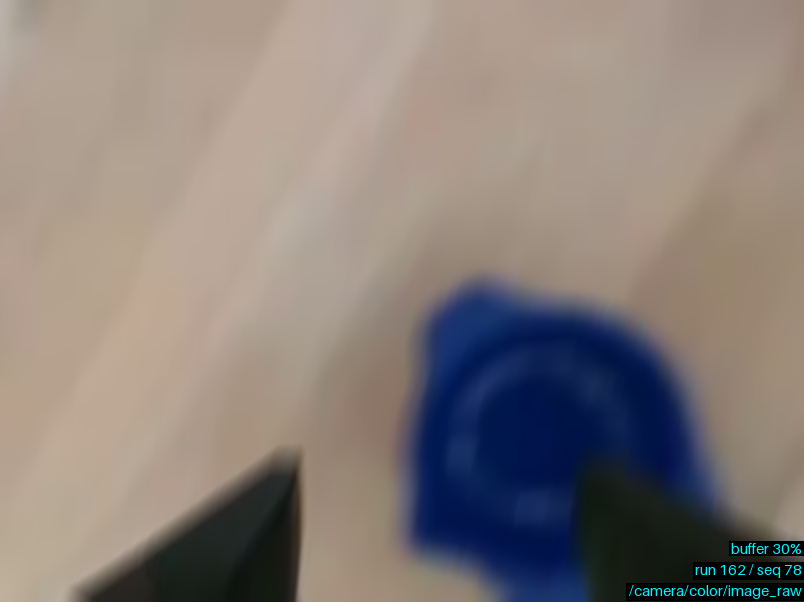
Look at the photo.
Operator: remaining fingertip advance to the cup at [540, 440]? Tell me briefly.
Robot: Estimated 29 millimetres.
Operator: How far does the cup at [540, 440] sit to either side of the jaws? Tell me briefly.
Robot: From here, 20 millimetres to the right.
